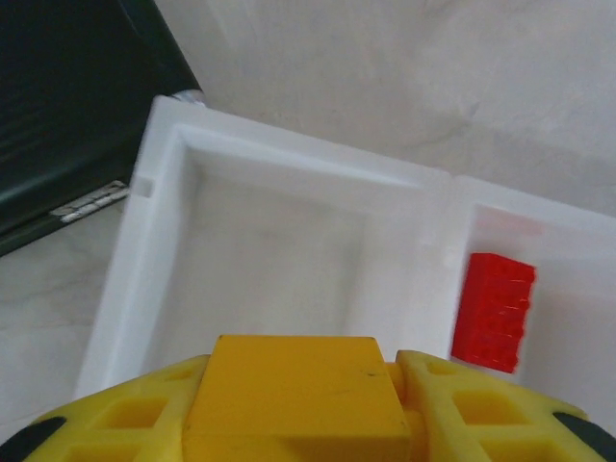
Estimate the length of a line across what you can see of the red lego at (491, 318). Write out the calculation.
Real span ≈ 6.2 cm
Opposite edges: (482, 365), (504, 257)
Span in the image = √((504 - 482)² + (365 - 257)²) = 110 px
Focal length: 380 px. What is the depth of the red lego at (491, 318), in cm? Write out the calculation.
Distance = focal length · real span / span in the image = 380 · 6.2 / 110 = 21.4 cm
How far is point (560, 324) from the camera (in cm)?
22.3
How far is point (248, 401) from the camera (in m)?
0.063
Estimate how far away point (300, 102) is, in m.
0.228
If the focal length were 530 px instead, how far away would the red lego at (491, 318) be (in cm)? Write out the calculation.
Distance = focal length · real span / span in the image = 530 · 6.2 / 110 = 29.9 cm
